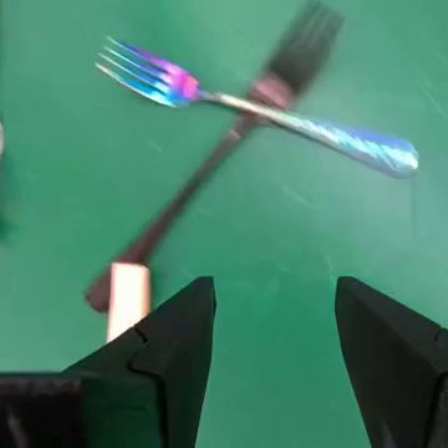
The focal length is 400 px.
The vertical direction in the image that takes the gripper toward the dark fork at [298, 57] is up.
The horizontal direction the blue-iridescent fork at [140, 70] must move in the image to reach the dark fork at [298, 57] is right.
The vertical direction in the image that takes the gripper away from the blue-iridescent fork at [140, 70] is down.
